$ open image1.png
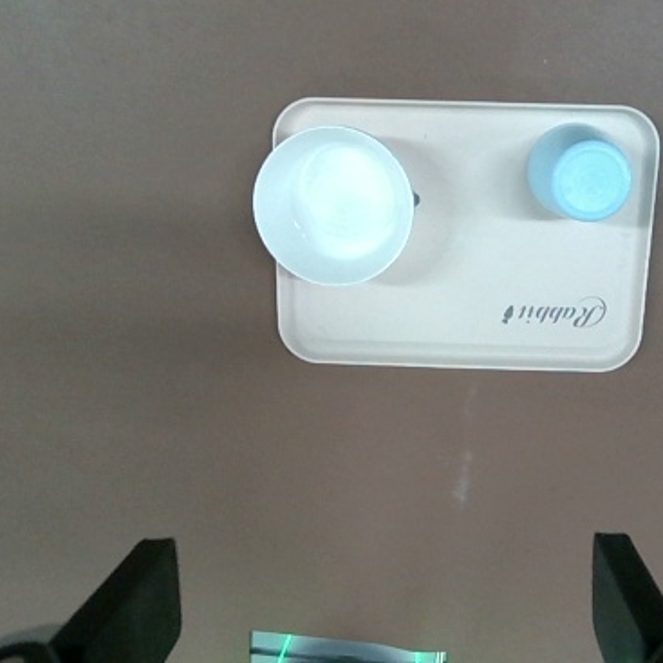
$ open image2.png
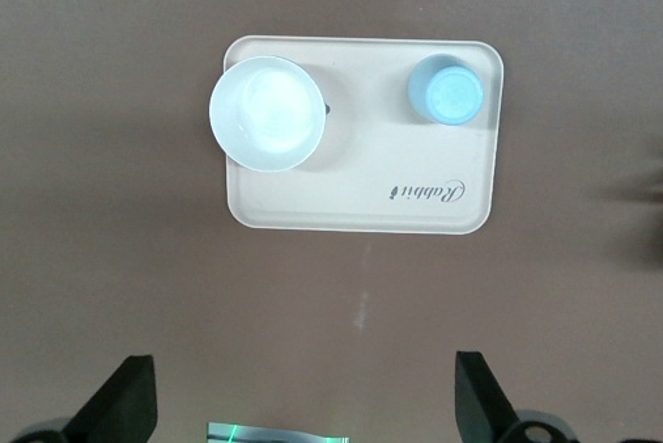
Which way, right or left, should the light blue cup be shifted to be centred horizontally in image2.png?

left

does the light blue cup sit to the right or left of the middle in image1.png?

right

